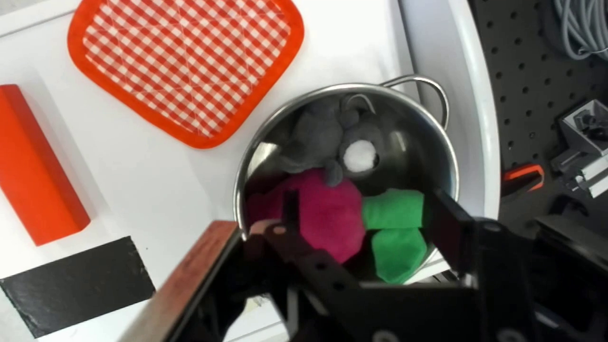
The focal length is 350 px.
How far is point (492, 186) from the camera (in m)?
0.203
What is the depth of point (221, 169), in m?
0.233
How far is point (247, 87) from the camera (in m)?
0.219
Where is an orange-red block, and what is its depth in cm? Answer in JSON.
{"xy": [37, 166], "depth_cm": 20.2}
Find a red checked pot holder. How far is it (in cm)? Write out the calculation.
Pixel: (190, 61)
Endpoints: (84, 74), (281, 74)
Size in the image = 281 - 84 = 197 px
Actual size ≈ 11.5 cm
Distance = focal length * actual size / size in the image = 350 * 11.5 / 197 = 20.4 cm
